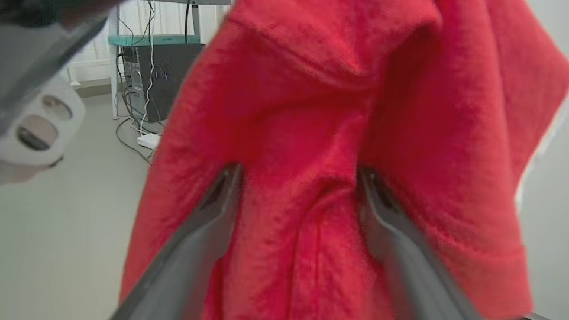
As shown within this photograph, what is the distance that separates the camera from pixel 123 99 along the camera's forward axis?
1.913 metres

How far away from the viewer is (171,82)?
1931 millimetres

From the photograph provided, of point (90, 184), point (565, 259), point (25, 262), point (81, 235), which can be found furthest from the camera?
point (90, 184)

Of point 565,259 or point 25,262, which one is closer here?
point 565,259

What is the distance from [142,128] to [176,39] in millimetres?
595

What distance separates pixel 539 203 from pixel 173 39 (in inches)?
75.59

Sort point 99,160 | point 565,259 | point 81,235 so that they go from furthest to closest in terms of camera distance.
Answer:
point 99,160 > point 81,235 > point 565,259

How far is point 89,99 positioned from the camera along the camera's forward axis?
2311 millimetres

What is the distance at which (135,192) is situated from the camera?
1.108 metres

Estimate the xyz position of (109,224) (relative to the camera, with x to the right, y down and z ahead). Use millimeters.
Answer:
(-554, 205, 938)

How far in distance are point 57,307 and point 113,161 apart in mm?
787

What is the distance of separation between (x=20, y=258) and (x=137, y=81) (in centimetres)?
124.5

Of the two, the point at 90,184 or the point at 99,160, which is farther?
the point at 99,160

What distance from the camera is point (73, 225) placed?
933mm

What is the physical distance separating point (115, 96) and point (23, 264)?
1.350 m

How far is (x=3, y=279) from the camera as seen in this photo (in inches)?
28.88

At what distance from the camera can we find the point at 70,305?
2.215 ft

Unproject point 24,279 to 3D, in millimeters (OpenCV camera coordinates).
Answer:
(-657, 302, 736)

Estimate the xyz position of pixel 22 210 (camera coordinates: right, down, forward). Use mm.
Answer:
(-894, 172, 1003)

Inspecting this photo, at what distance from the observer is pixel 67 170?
49.77 inches

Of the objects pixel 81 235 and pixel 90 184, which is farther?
pixel 90 184

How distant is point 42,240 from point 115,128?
3.238 ft

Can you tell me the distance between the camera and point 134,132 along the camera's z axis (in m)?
1.664
